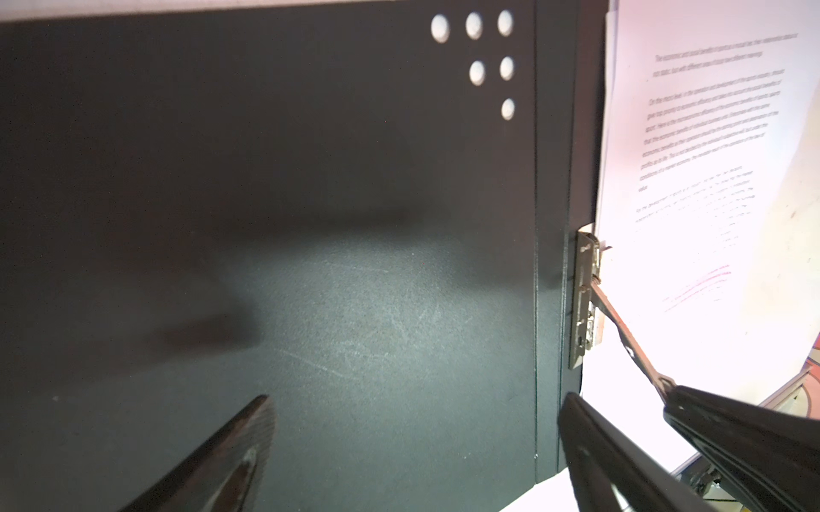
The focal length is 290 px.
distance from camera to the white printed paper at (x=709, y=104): 19 centimetres
